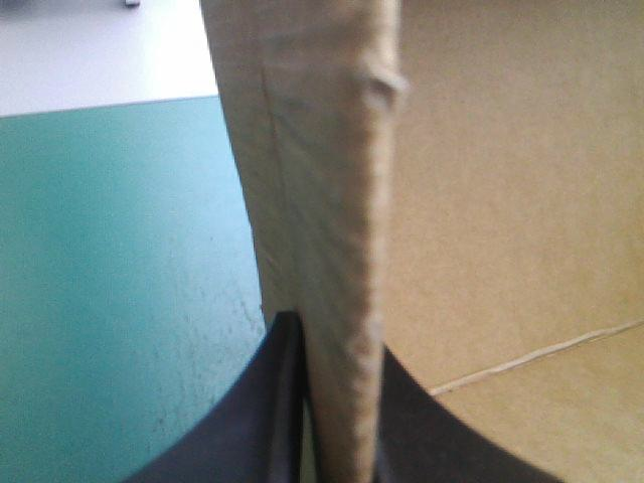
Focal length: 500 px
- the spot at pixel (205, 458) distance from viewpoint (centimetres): 6.4
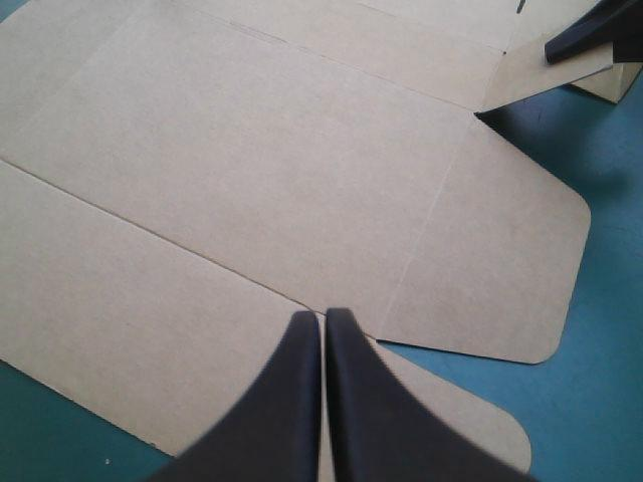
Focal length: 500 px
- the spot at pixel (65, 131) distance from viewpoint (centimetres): 30.5
